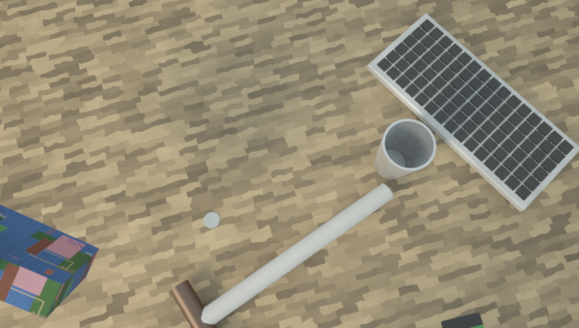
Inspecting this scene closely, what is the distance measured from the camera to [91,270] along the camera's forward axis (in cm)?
57.7

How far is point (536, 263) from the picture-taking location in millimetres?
581

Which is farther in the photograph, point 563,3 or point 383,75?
point 563,3

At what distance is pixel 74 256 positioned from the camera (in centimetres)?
42.4

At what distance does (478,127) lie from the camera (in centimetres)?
61.3

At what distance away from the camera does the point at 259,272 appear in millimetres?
555

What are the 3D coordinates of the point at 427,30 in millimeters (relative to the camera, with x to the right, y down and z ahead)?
(211, -204, 647)

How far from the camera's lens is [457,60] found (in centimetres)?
63.8

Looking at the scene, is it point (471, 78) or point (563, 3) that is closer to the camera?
point (471, 78)

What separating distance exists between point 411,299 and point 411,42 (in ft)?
1.224

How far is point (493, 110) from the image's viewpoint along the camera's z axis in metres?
0.616

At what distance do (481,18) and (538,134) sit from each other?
20.7cm

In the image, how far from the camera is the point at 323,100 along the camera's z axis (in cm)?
63.7

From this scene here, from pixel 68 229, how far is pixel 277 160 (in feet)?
1.007

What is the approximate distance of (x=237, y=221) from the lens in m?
0.593

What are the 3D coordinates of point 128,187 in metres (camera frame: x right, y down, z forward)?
(-0.229, 0.034, 0.605)

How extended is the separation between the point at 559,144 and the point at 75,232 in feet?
2.281

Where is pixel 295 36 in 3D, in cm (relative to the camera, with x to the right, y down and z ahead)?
(1.0, -19.9, 66.3)

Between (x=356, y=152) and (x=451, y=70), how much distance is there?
0.627ft

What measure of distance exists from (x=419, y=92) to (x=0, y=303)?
2.133 feet
